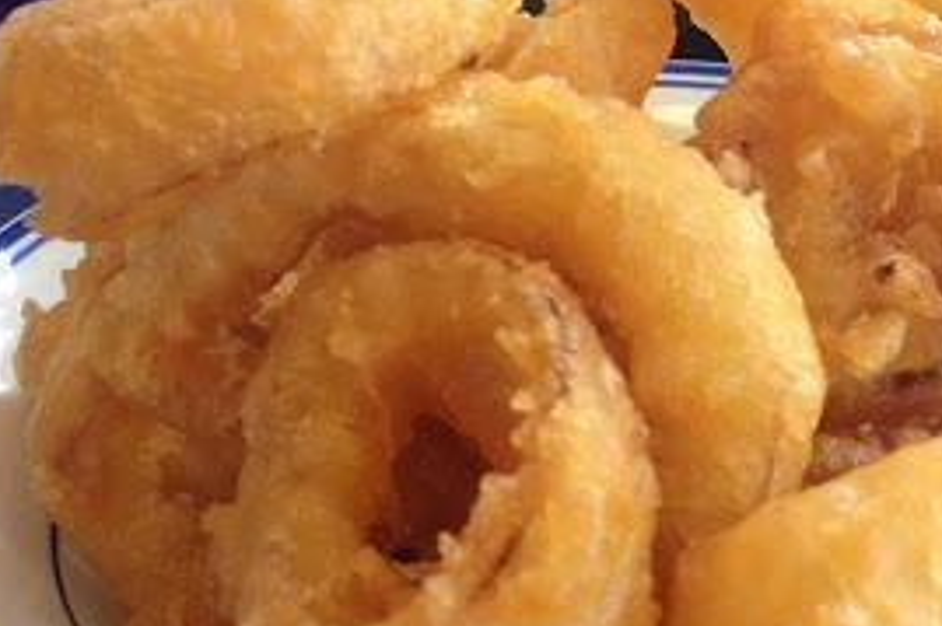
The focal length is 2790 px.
(1) What's the z-distance of the golden battered onion ring located at (520, 201) from the camera? A rough figure will do. Don't use digits.
Solution: Three hundred seventy-two millimetres
